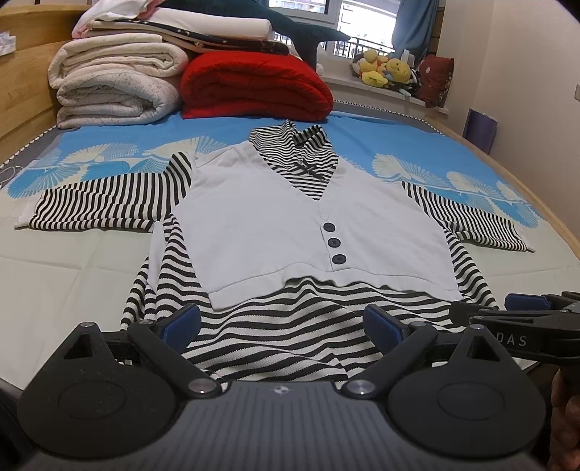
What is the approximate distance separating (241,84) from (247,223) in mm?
661

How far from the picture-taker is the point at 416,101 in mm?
1388

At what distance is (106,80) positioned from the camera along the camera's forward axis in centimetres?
67.8

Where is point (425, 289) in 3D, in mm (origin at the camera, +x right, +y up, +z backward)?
(206, -69, -354)

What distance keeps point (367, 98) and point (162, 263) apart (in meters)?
1.52

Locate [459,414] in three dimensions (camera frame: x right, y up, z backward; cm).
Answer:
(4.0, -3.9, -4.2)

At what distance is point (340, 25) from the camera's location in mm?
1704

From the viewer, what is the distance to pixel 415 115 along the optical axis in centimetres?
144.9

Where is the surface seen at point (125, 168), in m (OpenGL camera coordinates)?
(-0.377, 0.175, -0.542)

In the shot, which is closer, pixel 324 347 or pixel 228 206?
pixel 324 347

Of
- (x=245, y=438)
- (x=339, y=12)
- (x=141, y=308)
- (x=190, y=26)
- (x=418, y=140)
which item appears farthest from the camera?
(x=339, y=12)

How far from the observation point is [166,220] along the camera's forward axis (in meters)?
0.39

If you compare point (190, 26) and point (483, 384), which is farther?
point (190, 26)

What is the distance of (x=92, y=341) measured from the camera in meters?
0.07

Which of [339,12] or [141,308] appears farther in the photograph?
[339,12]

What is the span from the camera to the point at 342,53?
74.84 inches

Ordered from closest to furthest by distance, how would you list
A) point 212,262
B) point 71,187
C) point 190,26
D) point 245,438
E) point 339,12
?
point 245,438
point 212,262
point 71,187
point 190,26
point 339,12

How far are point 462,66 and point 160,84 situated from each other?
1.73 metres

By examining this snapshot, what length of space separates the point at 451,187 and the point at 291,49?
0.85m

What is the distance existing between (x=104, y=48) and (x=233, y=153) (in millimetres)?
769

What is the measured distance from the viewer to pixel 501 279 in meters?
0.40

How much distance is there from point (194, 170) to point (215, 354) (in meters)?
0.38

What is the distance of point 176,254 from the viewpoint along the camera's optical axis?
33.2 cm
